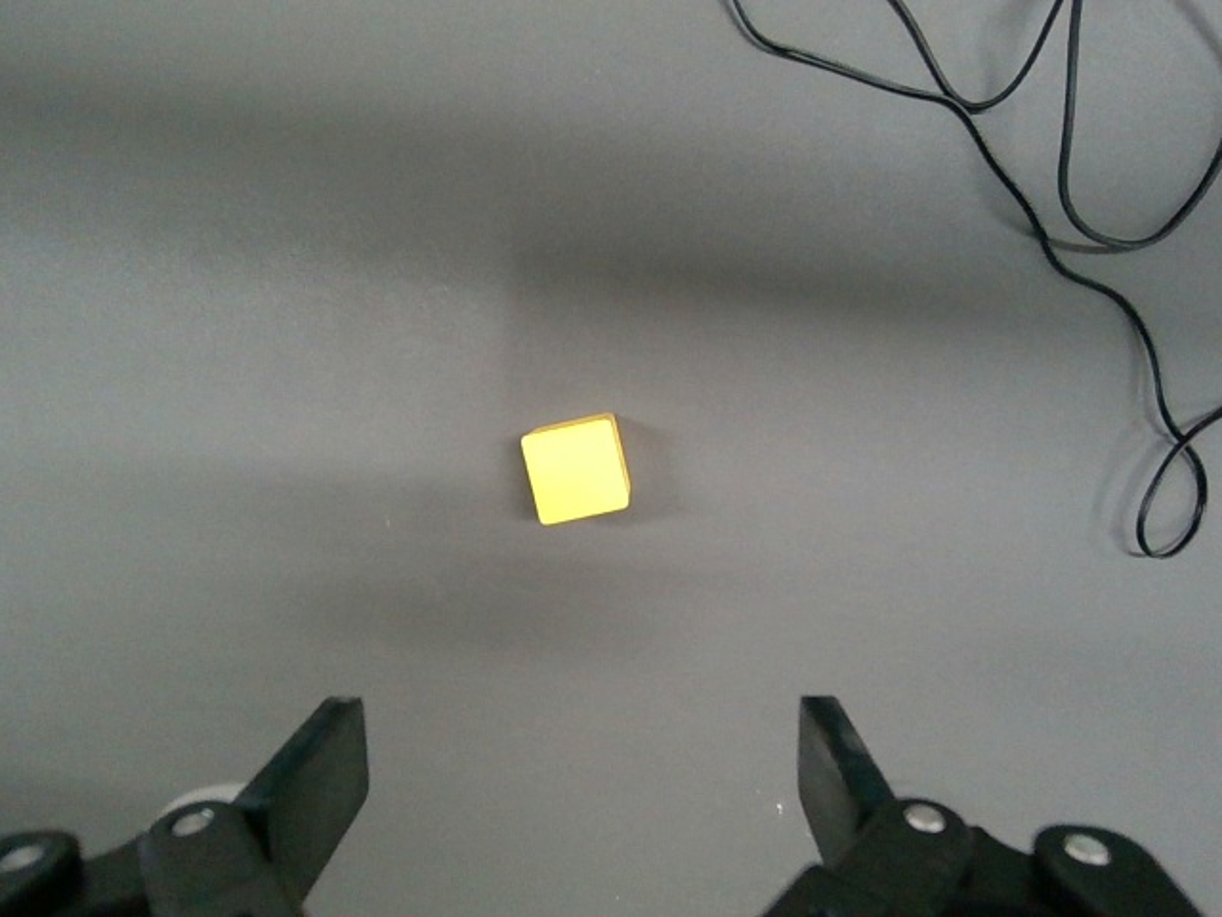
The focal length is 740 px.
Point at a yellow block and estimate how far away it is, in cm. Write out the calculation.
Location: (575, 457)
Endpoints: (529, 480), (622, 458)
Size in the image = √((622 - 529)² + (480 - 458)²) = 96 px
True size ≈ 5.1 cm
Depth = focal length · true size / size in the image = 740 · 5.1 / 96 = 39.3 cm
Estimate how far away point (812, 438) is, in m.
0.443
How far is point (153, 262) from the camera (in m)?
0.441
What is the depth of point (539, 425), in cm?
44.7
